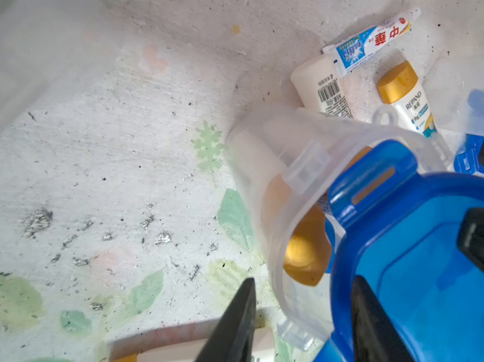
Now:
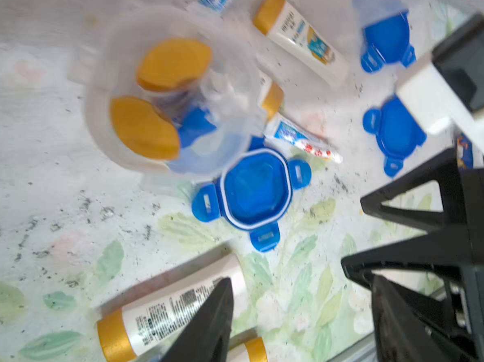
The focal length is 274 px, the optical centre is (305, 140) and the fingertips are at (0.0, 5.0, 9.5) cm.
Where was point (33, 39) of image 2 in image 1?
[173, 28]
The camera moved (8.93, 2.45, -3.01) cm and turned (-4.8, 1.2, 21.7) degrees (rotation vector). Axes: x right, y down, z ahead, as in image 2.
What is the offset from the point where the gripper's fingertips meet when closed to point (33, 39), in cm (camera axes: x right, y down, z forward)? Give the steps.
Match in image 1: (173, 28)
Lens distortion: small
With the camera's turn undone = (173, 28) rotated by (4.8, -1.2, -21.7) degrees = (124, 61)
Parallax in x = 124 - 33 = 91 px
Pixels from centre = 124 - 305 = -181 px
Depth = (focal length · move right - pixels from centre · move ahead) / parallax = (274 · 8.93 - (-181) · (-3.01)) / 91 = (2446.82 - 544.81) / 91 = 1902.01 / 91 = 20.9 cm
Right of the camera ≈ -20.8 cm
Down from the camera ≈ -7.2 cm
Offset = (right, down, depth) - fingertips = (-20.8, -7.2, 20.9) - (0.0, 5.0, 9.5) = (-20.8, -12.2, 11.4) cm
If I closed now, would that point be between the fingertips? no
